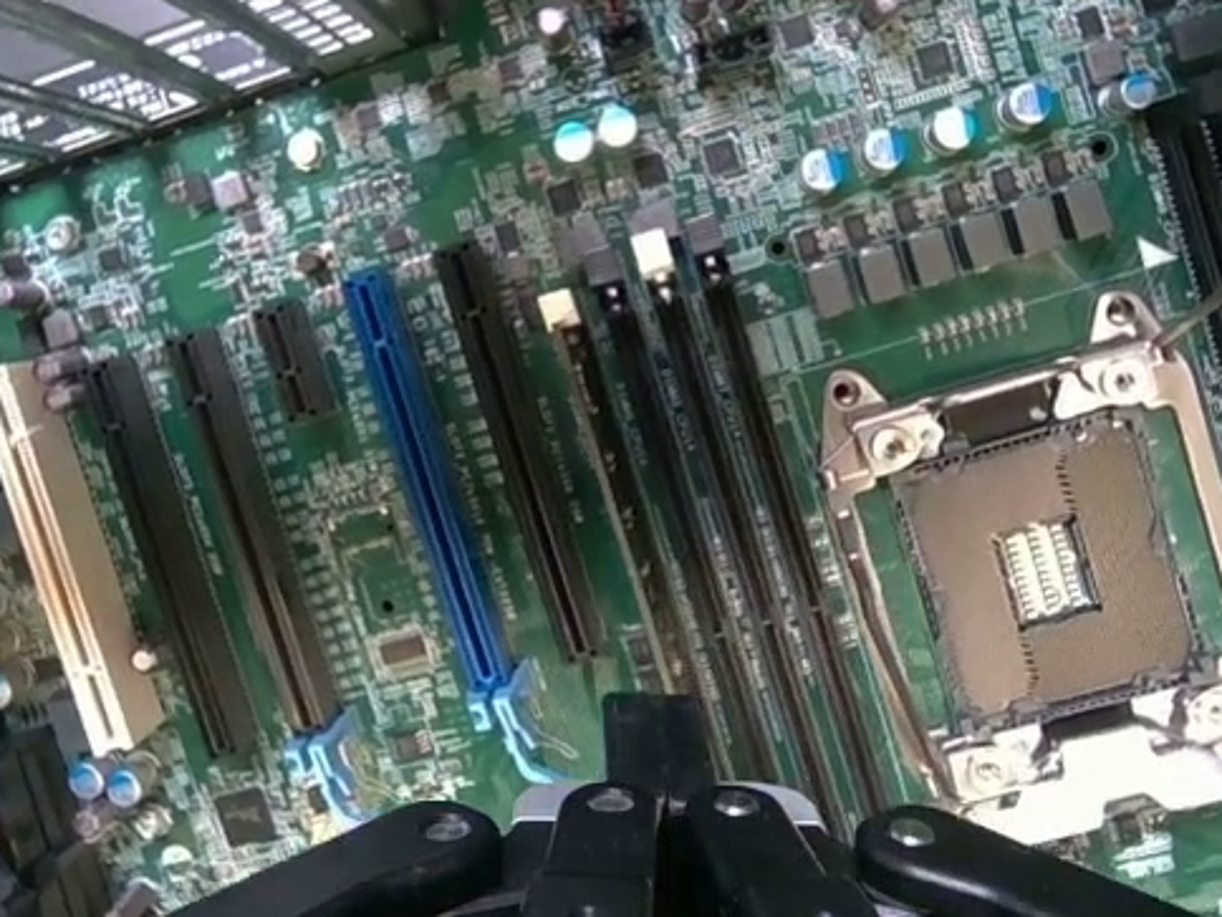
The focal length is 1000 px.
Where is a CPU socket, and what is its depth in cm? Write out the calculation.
Position in the image: (1044, 564)
Edges: (997, 381), (1115, 810)
Span in pixels = √((1115 - 997)² + (810 - 381)²) = 445 px
True span ≈ 8.8 cm
Distance = focal length × true span / span in pixels = 1000 × 8.8 / 445 = 19.8 cm
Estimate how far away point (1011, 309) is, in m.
0.20
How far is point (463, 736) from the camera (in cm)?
21.8
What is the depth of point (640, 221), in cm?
20.1
